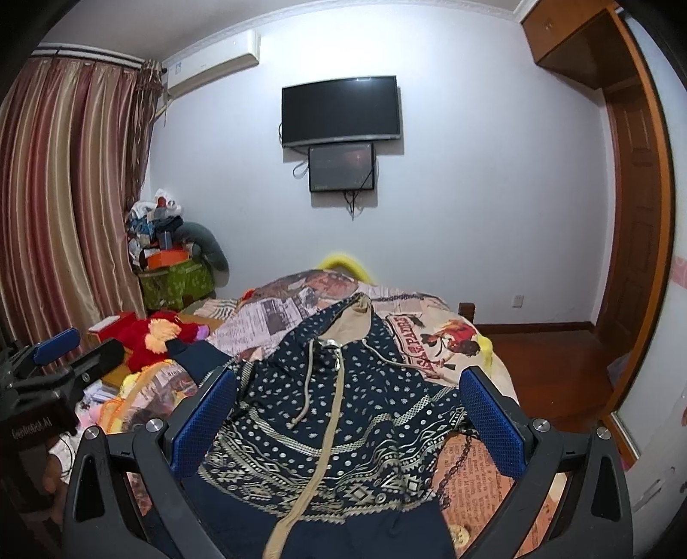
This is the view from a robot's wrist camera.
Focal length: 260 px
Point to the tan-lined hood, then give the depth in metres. (354, 314), 0.699 meters
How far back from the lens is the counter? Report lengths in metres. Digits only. No counter in this image
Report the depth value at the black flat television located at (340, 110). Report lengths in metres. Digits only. 1.329
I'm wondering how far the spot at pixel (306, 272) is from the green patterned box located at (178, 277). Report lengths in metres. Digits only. 1.053
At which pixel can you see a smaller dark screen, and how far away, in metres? (341, 168), 1.451 meters
